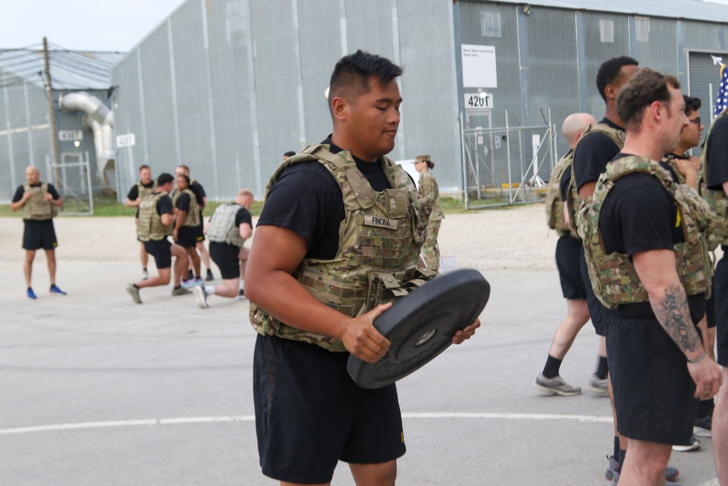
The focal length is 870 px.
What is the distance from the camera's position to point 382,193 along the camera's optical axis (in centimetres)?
311

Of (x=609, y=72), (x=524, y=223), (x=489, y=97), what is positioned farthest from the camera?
(x=489, y=97)

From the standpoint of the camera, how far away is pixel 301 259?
298 centimetres

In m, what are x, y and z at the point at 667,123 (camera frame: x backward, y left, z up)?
(-3.38, -1.17, 0.46)

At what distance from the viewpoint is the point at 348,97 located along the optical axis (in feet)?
10.1

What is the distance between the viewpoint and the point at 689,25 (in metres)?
36.3

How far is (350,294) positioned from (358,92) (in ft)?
2.32

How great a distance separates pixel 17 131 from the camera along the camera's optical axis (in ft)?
161

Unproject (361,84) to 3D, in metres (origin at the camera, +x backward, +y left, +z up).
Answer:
(-3.06, 0.01, 0.56)

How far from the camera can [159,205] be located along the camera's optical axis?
42.0 feet

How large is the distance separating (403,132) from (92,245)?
11774 millimetres

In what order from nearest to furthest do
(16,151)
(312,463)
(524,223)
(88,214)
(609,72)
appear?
(312,463)
(609,72)
(524,223)
(88,214)
(16,151)

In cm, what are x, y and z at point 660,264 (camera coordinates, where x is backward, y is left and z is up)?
(-319, -108, -8)

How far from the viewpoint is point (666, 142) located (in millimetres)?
3398

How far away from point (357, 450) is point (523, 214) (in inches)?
834

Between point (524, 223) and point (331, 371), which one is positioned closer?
point (331, 371)

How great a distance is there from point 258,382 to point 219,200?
34.6m

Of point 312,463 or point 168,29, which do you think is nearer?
point 312,463

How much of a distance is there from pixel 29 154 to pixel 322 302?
49.5 metres

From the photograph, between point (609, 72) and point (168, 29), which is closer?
point (609, 72)

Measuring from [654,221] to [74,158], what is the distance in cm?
4893

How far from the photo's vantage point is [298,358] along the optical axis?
10.3 ft

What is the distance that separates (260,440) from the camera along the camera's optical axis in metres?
3.23
